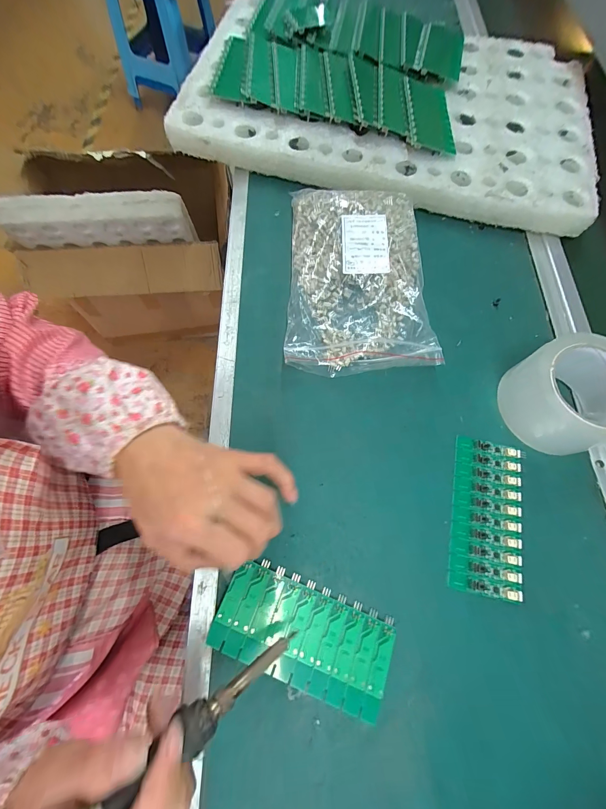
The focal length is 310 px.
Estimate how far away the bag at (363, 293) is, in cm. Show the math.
Edge pixels: (363, 190), (363, 371)
True span: about 20.5 cm
Span in the image = 371 - 190 = 181 px
Depth = focal length * true span / span in the image = 310 * 20.5 / 181 = 35.1 cm
